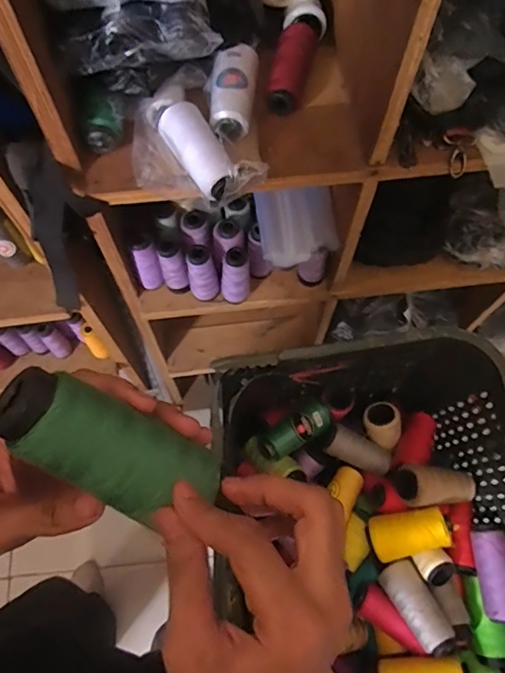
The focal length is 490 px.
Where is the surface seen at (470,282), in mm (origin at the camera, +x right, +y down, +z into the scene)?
(371, -92, 827)

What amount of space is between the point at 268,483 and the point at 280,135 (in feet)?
1.50

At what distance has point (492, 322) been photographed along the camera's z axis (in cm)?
105.4

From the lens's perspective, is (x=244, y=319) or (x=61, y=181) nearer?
(x=61, y=181)

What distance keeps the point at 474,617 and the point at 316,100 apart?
0.70 meters

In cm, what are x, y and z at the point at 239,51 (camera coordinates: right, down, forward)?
(-1.5, -32.1, 54.7)

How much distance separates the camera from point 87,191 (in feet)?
1.75

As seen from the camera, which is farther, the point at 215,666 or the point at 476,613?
the point at 476,613

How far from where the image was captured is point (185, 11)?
45.9cm

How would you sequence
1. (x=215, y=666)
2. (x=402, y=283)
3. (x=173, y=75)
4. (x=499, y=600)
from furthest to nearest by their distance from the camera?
(x=402, y=283), (x=499, y=600), (x=173, y=75), (x=215, y=666)

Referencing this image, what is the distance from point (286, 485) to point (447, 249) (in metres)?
0.66

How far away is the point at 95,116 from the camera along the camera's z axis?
1.689 feet

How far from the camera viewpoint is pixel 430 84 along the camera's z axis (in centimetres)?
48.1

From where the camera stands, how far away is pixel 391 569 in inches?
26.02

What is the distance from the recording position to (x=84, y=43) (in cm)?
45.4

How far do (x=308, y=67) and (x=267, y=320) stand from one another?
1.918ft

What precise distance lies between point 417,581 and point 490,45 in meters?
0.63

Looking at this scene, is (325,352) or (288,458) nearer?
(325,352)

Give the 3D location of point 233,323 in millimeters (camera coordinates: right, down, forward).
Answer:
(-43, -29, 1098)

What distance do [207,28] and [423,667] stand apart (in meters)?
0.78

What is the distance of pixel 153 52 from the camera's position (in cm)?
47.1

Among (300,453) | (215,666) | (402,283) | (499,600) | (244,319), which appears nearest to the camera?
(215,666)

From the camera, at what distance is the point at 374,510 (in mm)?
718
